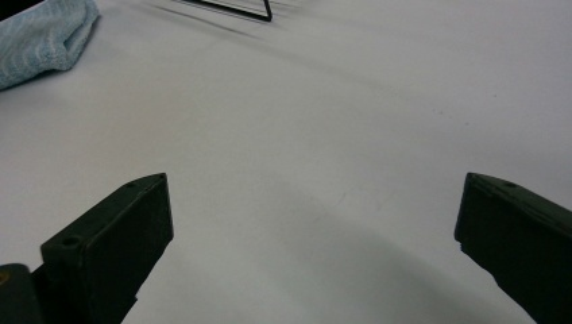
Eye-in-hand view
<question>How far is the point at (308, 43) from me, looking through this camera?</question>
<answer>0.248 meters.</answer>
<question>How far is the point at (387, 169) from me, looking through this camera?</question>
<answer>0.159 meters.</answer>
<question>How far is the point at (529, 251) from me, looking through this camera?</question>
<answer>0.068 meters.</answer>
